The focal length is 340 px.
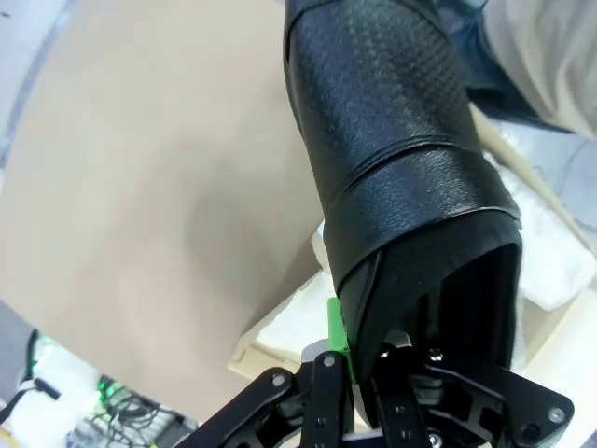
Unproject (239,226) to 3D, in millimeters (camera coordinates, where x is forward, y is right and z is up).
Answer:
(412, -77, 4)

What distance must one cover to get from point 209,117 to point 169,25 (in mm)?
133

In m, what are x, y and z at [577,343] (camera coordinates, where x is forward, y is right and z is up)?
(0.415, 0.469, -0.192)

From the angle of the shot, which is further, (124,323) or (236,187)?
(124,323)

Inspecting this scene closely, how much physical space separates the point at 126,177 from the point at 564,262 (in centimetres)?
55.7

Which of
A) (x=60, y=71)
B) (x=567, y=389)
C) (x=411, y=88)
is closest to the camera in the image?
(x=411, y=88)

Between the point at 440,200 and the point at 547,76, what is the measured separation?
49.8 centimetres

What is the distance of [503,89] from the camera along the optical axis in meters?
0.53

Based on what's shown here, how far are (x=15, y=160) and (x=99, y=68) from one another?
0.639 ft

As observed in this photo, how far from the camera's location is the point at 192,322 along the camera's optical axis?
44.3cm

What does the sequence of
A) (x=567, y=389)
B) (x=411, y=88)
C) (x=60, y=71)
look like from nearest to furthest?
1. (x=411, y=88)
2. (x=60, y=71)
3. (x=567, y=389)

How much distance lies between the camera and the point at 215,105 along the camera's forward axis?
37.3 centimetres

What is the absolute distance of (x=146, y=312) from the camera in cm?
43.5

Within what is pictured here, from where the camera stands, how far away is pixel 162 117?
1.216 feet

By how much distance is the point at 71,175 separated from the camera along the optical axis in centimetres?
37.9

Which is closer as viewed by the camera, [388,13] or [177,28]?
[388,13]

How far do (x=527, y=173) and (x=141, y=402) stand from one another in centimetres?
77.3

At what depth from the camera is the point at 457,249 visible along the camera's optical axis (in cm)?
8.7

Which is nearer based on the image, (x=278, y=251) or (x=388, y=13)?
(x=388, y=13)

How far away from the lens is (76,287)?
0.42 m

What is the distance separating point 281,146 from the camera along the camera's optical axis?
390mm

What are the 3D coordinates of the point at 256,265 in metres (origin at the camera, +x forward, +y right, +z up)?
(0.426, -0.057, -0.045)
